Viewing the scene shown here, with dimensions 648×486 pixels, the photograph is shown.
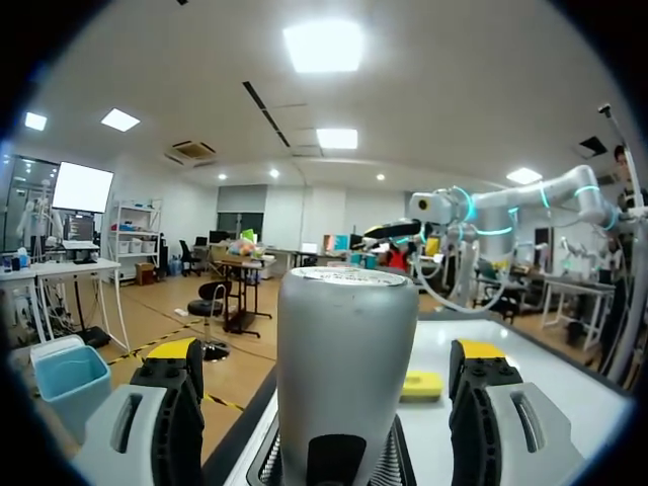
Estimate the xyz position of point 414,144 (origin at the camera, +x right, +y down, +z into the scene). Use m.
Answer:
(1.328, -1.650, 2.844)

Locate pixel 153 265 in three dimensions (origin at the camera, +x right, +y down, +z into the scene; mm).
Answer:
(-3389, 293, 3109)

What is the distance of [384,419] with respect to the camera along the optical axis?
0.06 meters

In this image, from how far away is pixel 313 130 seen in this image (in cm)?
274.6

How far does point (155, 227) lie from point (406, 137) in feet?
17.02

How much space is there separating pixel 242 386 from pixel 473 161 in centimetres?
437.2

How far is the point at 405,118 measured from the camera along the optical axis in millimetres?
2224

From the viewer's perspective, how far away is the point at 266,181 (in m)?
5.03

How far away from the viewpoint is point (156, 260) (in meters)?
3.52

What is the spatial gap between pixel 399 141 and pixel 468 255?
6.583ft

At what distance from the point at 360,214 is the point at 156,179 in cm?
492.4

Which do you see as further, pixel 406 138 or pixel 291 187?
pixel 291 187

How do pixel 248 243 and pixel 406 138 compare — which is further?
pixel 406 138

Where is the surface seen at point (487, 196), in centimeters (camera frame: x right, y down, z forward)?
(39.7, -13.5, 41.8)

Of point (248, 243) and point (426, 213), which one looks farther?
point (248, 243)

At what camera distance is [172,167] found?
3684 mm

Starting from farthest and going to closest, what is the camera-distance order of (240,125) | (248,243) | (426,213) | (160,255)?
1. (160,255)
2. (240,125)
3. (248,243)
4. (426,213)

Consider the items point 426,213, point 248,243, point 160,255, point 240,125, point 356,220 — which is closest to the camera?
point 426,213

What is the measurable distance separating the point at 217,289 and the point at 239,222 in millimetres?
4225

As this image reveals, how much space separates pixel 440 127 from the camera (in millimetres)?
2213

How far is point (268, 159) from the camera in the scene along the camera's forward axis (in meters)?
3.79

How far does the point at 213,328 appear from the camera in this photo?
2012mm

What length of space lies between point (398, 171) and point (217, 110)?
3.38m
